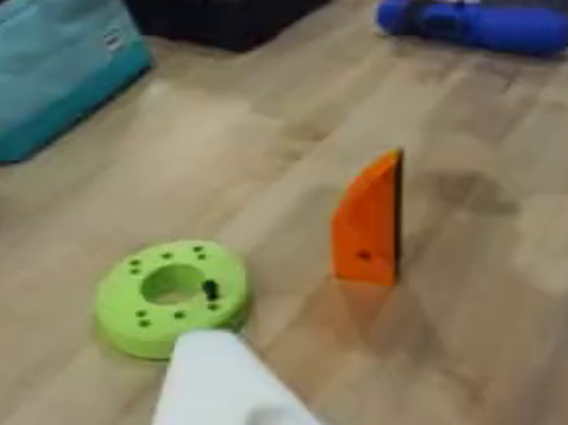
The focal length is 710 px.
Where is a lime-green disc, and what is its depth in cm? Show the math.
Pixel: (171, 292)
Endpoints: (100, 329), (243, 265)
Size in the image = √((243 - 100)² + (329 - 265)²) = 157 px
Physical size ≈ 8.8 cm
Depth = focal length · physical size / size in the image = 710 · 8.8 / 157 = 39.8 cm
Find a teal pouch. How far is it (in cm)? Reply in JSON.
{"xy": [46, 57], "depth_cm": 59.5}
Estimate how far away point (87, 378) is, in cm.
38.8
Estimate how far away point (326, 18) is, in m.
0.819
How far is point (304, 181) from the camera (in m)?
0.544
